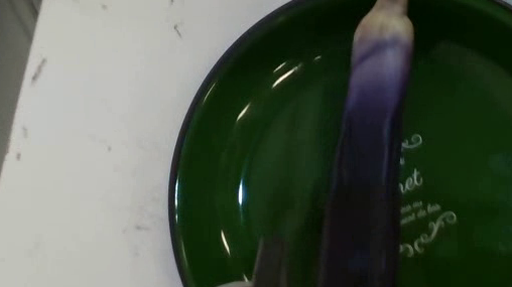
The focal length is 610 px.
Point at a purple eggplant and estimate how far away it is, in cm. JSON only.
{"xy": [360, 241], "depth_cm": 28.8}
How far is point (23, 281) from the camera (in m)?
0.381
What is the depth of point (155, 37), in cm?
37.8
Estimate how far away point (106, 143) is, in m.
0.378
